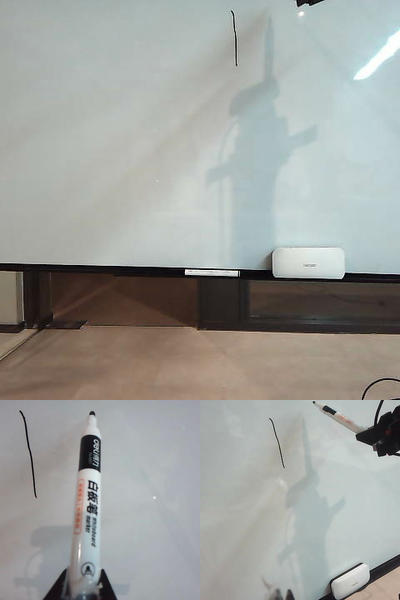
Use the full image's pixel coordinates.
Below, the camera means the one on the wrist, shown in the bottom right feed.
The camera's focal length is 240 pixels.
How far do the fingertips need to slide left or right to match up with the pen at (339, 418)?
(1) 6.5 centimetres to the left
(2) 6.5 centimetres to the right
2
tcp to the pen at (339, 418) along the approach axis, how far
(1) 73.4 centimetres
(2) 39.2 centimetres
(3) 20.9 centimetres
2
